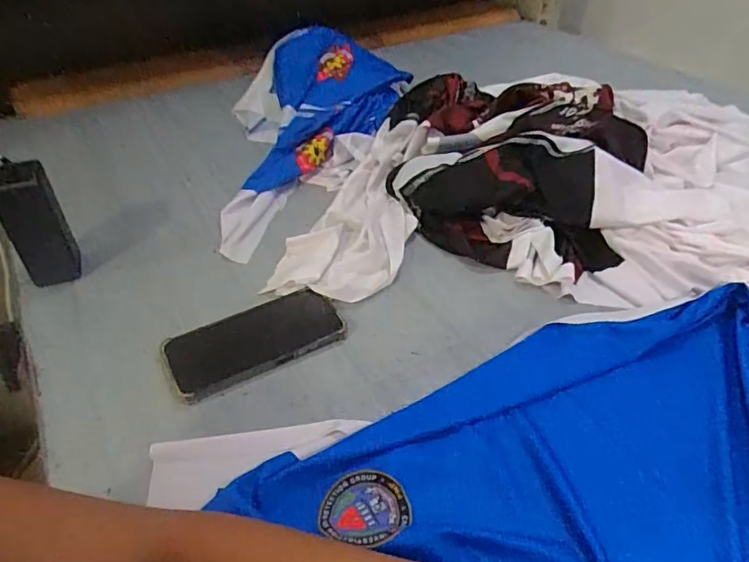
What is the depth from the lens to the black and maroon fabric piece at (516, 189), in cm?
73.4
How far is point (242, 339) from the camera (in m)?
0.535
